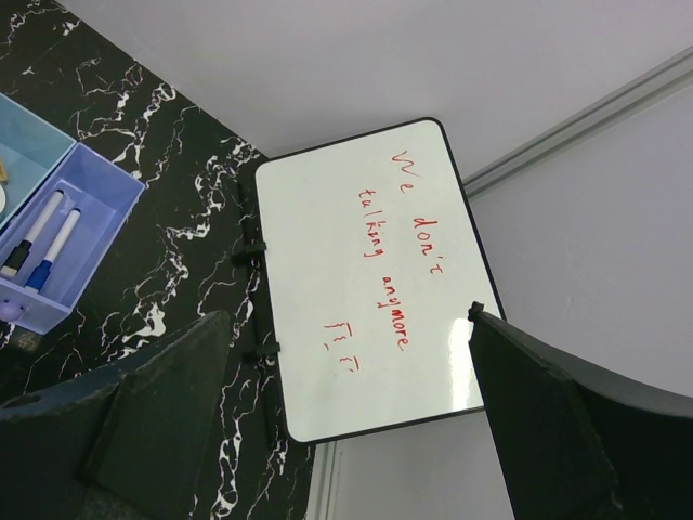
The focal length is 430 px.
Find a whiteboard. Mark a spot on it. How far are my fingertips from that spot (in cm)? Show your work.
Where the fingertips would meet: at (345, 320), depth ≈ 14.9 cm
Whiteboard: at (368, 272), depth ≈ 57.4 cm
Ahead = object depth - fingertip depth = 57.4 - 14.9 = 42.5 cm
Right of the fingertips ≈ 2.6 cm
Down from the fingertips ≈ -0.9 cm
Straight-line distance = √(ahead² + right² + down²) = √(42.5² + 2.6² + (-0.9)²) = 42.6 cm
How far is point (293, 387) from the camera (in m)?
0.542
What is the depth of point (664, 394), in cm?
7.6
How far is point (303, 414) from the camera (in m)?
0.529
